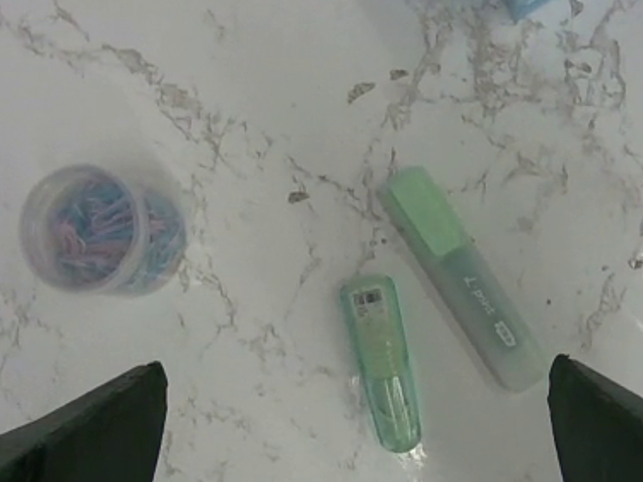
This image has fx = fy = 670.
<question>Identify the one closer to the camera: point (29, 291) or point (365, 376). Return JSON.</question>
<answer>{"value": "point (365, 376)"}</answer>
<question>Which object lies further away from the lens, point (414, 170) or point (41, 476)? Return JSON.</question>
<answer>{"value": "point (414, 170)"}</answer>
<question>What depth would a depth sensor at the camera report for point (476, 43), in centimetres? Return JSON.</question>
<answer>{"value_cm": 33.6}</answer>
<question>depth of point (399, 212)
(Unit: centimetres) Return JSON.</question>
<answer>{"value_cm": 32.2}</answer>
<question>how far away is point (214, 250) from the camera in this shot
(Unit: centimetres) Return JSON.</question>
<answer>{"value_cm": 35.0}</answer>
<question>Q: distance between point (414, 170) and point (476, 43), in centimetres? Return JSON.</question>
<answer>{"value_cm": 7.3}</answer>
